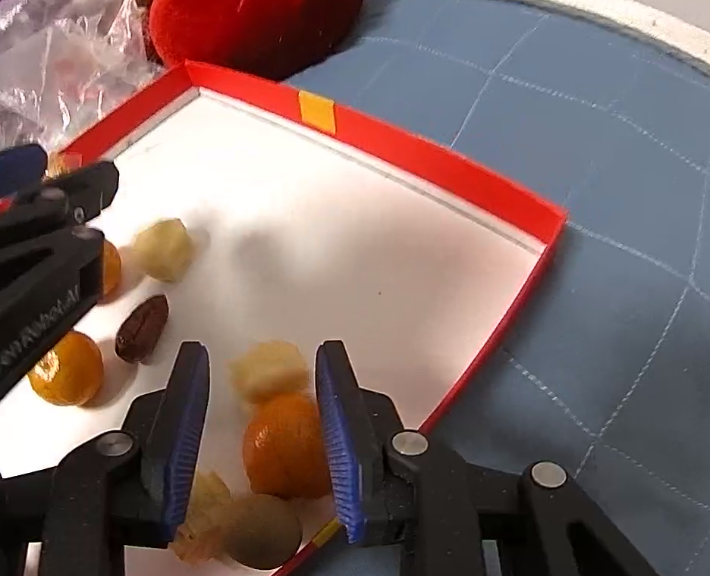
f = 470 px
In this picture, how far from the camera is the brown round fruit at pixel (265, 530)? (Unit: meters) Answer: 0.120 m.
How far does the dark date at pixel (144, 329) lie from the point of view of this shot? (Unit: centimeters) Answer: 17.8 cm.
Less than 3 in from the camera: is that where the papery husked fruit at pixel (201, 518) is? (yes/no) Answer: No.
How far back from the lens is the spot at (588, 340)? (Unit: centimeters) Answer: 16.6 cm.
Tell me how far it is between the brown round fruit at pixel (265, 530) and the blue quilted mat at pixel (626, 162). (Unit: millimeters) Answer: 218 mm.
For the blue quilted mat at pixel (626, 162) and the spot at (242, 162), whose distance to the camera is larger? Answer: The spot at (242, 162).
